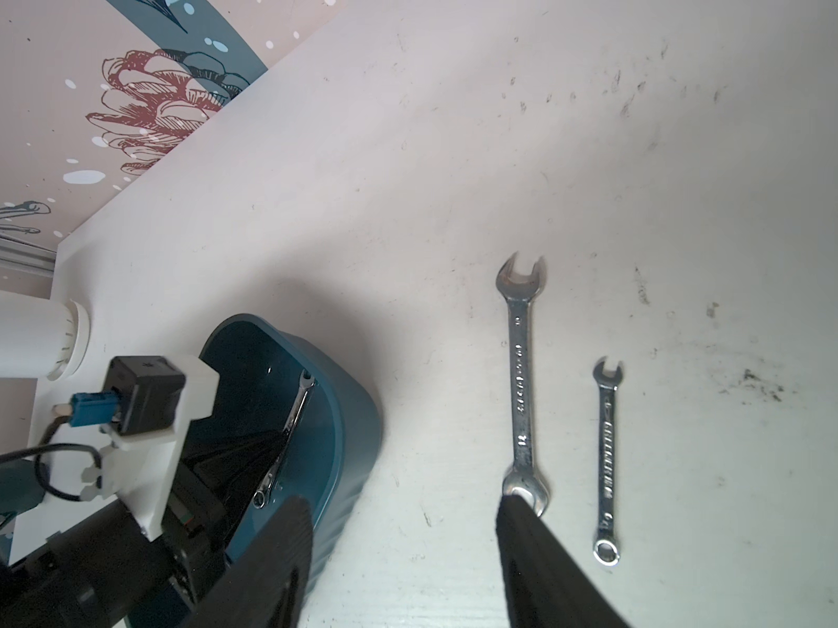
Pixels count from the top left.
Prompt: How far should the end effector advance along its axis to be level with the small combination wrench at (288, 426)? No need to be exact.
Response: Estimated 16 centimetres.

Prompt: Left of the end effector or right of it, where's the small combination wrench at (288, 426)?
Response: The small combination wrench at (288, 426)? left.

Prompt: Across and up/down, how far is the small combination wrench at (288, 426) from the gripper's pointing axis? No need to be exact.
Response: The gripper should go 10 centimetres to the left and 13 centimetres down.

